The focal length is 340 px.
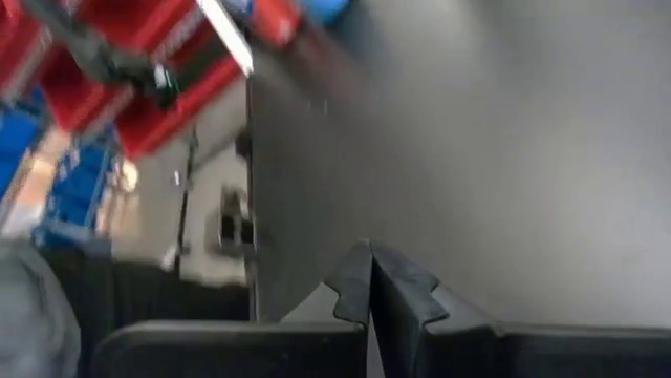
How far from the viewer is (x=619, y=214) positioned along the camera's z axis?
181 millimetres

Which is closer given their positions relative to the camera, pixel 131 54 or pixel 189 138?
pixel 131 54

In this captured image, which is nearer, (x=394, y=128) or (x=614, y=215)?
(x=614, y=215)

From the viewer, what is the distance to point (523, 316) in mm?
191

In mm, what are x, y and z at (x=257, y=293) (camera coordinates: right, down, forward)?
(-75, 100, 331)

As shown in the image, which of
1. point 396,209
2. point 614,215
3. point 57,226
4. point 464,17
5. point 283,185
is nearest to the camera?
point 614,215

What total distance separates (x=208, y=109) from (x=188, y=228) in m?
0.788

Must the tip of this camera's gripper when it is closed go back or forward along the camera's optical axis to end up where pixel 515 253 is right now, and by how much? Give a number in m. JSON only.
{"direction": "forward", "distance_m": 0.096}

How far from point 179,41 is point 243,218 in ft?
4.833

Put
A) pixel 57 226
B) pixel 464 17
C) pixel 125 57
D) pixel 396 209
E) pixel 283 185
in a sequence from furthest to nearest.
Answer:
pixel 57 226 > pixel 125 57 > pixel 283 185 > pixel 464 17 > pixel 396 209

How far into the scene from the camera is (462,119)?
0.868 ft

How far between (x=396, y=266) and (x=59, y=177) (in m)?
3.404

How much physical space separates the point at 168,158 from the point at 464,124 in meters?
2.948

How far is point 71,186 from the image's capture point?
2.689 meters

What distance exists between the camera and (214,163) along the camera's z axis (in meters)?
2.254

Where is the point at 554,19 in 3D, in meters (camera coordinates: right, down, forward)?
(0.163, -0.127, 0.249)

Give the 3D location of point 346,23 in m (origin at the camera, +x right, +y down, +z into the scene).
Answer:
(0.015, -0.206, 0.418)

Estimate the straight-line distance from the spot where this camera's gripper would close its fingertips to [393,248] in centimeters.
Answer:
15.6

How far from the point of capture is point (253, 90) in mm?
503

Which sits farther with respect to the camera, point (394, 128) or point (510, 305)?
point (394, 128)

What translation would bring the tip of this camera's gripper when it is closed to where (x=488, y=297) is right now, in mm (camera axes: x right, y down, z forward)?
(83, 47, 97)

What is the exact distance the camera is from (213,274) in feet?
5.890

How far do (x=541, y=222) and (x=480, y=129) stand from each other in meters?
0.082

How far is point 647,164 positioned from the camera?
0.183 m

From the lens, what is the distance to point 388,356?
8.1 cm

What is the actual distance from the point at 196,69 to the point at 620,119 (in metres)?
0.677

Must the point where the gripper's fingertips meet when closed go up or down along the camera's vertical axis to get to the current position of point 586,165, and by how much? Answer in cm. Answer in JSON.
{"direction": "up", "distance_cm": 3.4}
